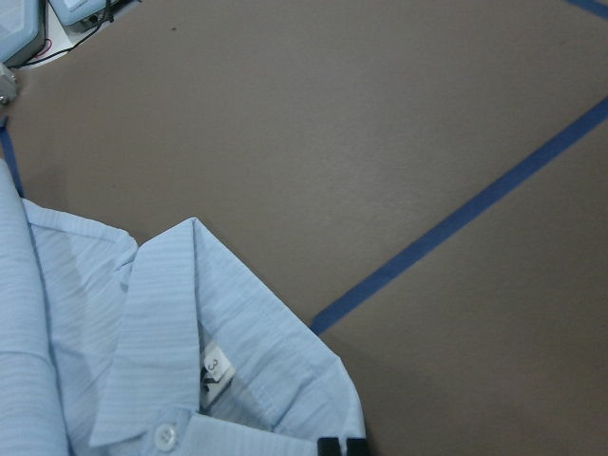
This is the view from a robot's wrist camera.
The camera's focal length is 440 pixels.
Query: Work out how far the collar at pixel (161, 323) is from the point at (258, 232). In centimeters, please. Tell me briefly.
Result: 7.7 centimetres or so.
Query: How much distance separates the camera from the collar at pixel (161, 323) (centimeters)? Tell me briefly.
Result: 23.7 centimetres or so.
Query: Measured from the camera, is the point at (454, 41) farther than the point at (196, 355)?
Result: Yes
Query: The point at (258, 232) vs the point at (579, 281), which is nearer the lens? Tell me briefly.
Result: The point at (579, 281), it seems.
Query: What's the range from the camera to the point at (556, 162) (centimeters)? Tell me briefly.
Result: About 23.5 centimetres.
